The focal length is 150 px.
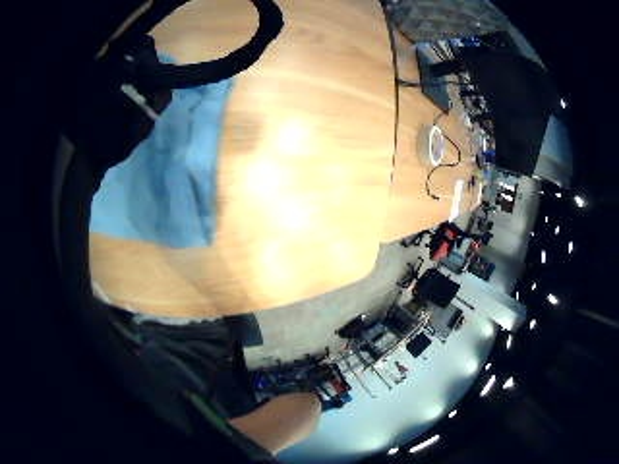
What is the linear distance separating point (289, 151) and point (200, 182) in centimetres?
10.0

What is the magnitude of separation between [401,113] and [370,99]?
0.519ft

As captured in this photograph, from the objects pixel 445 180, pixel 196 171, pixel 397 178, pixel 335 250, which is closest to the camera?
pixel 196 171

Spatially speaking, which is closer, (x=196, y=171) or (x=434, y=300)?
(x=196, y=171)

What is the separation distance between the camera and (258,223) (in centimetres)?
17.3

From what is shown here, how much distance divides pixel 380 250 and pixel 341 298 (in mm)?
705

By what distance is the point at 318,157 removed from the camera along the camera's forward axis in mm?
178

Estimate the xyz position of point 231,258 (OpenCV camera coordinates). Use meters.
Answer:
(-0.104, 0.060, 0.172)

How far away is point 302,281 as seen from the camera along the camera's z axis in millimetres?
232

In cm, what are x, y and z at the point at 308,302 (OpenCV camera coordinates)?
(-3.9, 92.2, 136.0)

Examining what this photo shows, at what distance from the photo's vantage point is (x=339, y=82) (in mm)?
154

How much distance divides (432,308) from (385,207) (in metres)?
3.863

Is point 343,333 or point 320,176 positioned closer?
point 320,176

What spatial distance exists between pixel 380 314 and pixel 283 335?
1.711m

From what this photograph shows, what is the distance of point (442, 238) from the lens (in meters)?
1.228

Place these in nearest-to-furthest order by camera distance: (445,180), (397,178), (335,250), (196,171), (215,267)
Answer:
(196,171) → (215,267) → (335,250) → (397,178) → (445,180)

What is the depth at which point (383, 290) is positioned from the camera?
1.885 m

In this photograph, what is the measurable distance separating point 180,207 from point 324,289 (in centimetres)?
25.7

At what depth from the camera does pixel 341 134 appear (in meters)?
0.180

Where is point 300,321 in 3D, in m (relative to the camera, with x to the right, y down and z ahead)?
(-0.128, 1.221, 1.405)

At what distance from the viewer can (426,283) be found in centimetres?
164.4

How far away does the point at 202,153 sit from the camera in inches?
4.55

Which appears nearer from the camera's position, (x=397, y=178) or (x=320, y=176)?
(x=320, y=176)
